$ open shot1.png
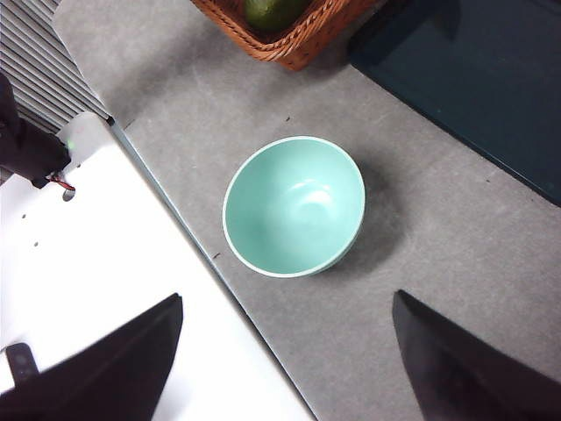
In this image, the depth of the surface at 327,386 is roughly 0.312 metres.
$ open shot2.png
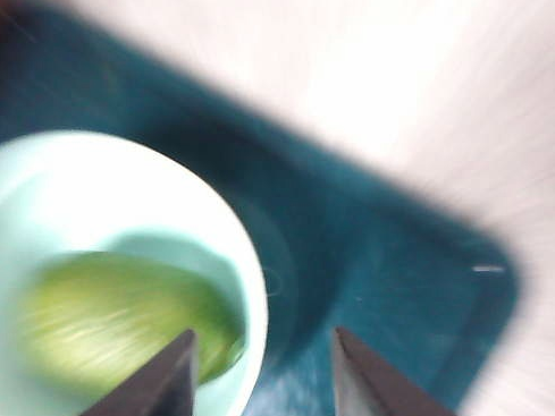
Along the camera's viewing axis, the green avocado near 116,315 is 0.171 metres out.
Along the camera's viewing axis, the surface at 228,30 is 0.225 metres out.
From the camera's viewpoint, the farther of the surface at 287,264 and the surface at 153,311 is the surface at 287,264.
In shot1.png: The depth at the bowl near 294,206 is 0.371 metres.
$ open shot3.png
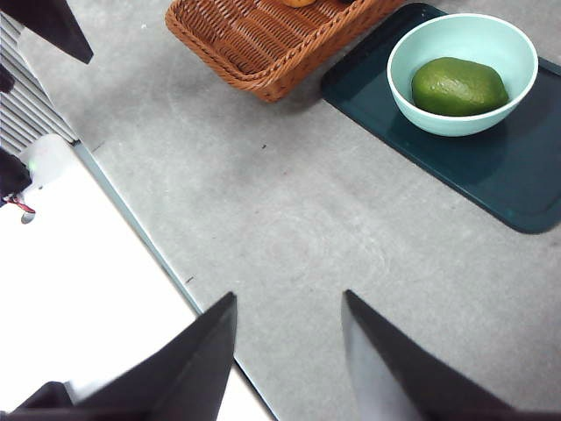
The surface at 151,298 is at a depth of 0.377 metres.
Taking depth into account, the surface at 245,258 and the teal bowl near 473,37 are 0.296 metres apart.
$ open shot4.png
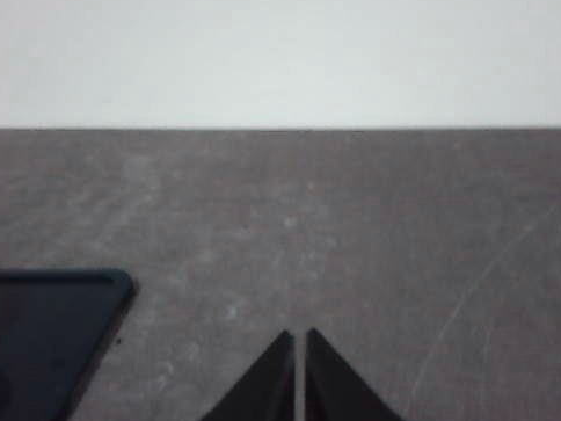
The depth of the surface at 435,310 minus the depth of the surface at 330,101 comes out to -0.339 metres.
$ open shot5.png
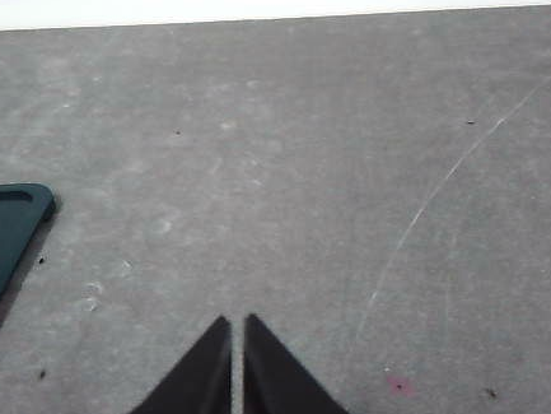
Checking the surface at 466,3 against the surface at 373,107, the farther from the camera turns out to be the surface at 466,3.
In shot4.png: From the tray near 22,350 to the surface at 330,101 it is 0.482 metres.
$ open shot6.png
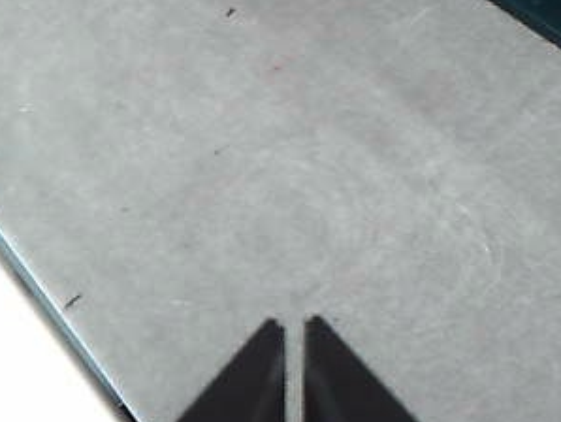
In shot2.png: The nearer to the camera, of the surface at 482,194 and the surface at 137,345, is the surface at 137,345.
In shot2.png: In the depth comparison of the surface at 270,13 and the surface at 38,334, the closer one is the surface at 38,334.
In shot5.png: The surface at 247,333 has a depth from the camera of 0.112 metres.
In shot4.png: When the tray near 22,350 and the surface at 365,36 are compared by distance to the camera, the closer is the tray near 22,350.
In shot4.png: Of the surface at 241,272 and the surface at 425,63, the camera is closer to the surface at 241,272.
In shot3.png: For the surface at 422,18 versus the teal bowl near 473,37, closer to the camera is the teal bowl near 473,37.
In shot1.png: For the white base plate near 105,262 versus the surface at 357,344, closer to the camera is the surface at 357,344.
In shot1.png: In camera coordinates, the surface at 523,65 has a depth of 0.343 metres.
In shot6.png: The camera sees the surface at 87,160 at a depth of 0.407 metres.
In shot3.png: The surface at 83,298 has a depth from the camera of 0.395 metres.
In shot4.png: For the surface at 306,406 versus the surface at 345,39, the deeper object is the surface at 345,39.
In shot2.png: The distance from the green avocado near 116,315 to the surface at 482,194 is 0.150 metres.
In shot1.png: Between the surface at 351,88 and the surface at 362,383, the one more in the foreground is the surface at 362,383.
